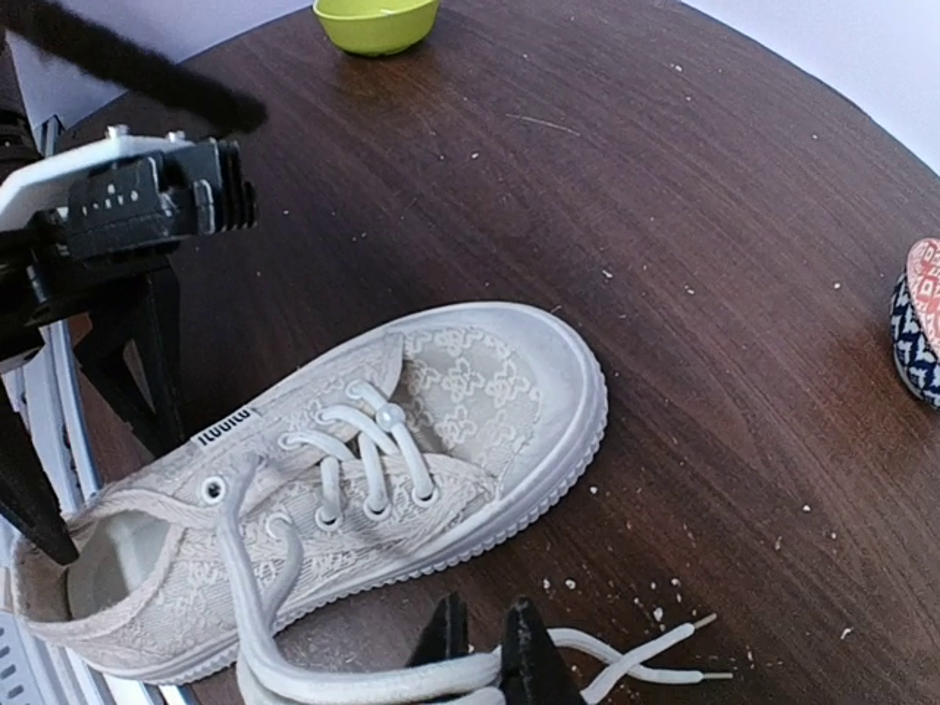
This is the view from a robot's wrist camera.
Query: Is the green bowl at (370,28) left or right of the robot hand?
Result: left
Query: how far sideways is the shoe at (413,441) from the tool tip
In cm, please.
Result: left 2.3 centimetres
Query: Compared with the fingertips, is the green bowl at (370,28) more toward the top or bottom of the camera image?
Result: top
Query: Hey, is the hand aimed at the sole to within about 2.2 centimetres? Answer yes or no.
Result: no
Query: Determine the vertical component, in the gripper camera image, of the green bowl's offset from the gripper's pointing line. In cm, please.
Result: up 18.7 centimetres
